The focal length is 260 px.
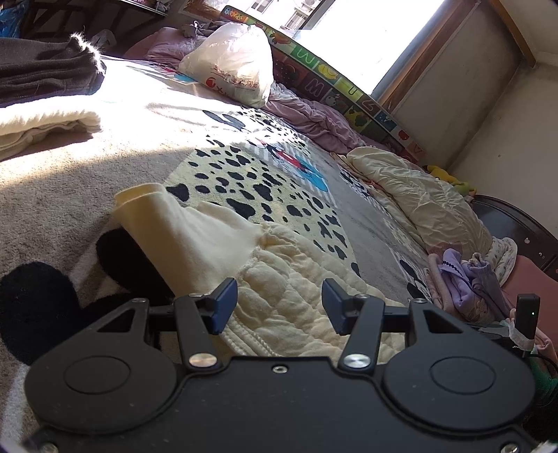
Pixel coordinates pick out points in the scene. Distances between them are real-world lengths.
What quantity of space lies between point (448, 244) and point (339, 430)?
0.991 metres

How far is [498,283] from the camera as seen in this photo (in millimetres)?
409

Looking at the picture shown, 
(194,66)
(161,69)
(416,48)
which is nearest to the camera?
(161,69)

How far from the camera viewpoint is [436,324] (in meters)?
0.074

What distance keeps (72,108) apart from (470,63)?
2.251 meters

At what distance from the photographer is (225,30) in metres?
0.854

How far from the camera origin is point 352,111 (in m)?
1.511

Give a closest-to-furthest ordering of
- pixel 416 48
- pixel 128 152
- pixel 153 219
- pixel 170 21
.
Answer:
1. pixel 153 219
2. pixel 128 152
3. pixel 170 21
4. pixel 416 48

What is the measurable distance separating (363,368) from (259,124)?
818 mm

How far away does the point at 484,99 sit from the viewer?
4.602 ft

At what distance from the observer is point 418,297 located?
0.469 meters

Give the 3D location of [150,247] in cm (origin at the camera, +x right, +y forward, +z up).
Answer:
(-8.1, 14.7, -1.5)

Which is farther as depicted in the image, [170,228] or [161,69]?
[161,69]

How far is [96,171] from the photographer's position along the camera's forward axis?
0.677 ft

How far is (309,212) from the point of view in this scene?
1.427 feet

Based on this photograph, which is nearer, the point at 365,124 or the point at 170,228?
the point at 170,228

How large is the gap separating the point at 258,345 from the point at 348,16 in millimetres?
1868

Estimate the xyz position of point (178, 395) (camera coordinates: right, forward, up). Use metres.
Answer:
(-0.023, 0.047, -0.039)

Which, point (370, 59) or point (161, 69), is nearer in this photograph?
point (161, 69)

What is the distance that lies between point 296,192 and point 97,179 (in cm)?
34.0

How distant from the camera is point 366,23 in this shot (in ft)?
4.165

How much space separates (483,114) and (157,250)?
236.0 centimetres

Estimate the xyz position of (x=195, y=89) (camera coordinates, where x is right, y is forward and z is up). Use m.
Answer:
(-0.259, 0.691, 0.413)
